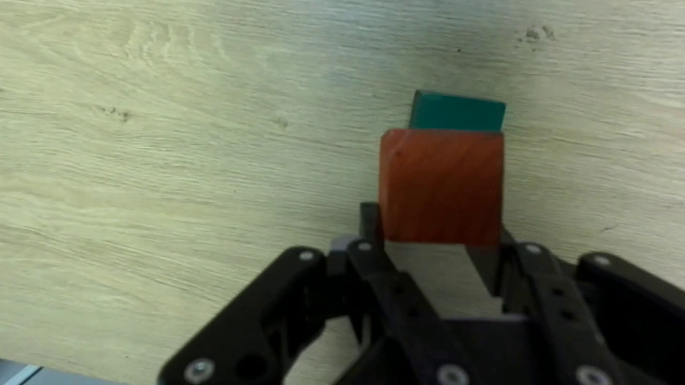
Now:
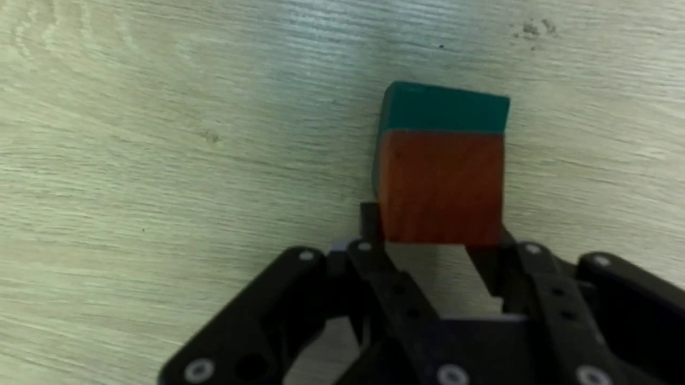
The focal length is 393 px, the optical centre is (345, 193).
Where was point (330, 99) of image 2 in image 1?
[371, 93]
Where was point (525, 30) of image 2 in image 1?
[528, 35]
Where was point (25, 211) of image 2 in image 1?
[153, 177]
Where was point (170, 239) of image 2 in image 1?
[254, 198]
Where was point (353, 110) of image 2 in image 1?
[389, 101]
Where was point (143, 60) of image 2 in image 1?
[232, 67]
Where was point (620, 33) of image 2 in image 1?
[609, 35]
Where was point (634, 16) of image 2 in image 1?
[621, 21]
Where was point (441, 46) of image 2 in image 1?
[458, 50]
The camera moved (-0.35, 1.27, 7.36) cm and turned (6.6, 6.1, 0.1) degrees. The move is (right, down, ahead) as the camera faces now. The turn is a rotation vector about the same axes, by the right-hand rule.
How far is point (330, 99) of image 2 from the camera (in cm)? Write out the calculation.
Same point in image 1: (371, 93)
Lens distortion: small
With the camera's turn undone = (371, 93) rotated by (-6.6, -6.1, -0.1) degrees = (329, 140)
Disparity in y = 140 − 99 = 41 px
Pixels from centre = 140 − 193 = -53 px
Depth = (focal length × move down − pixels from centre × move ahead) ÷ disparity = (393 × 1.27 − (-53) × 7.36) ÷ 41 = (499.11 − (-390.08)) ÷ 41 = 889.19 ÷ 41 = 21.7 cm
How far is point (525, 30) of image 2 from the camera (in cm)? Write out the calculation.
Same point in image 1: (528, 35)
Lens distortion: small
With the camera's turn undone = (528, 35) rotated by (-6.6, -6.1, -0.1) degrees = (473, 91)
Disparity in y = 91 − 30 = 61 px
Pixels from centre = 91 − 193 = -102 px
Depth = (focal length × move down − pixels from centre × move ahead) ÷ disparity = (393 × 1.27 − (-102) × 7.36) ÷ 61 = (499.11 − (-750.72)) ÷ 61 = 1249.83 ÷ 61 = 20.5 cm
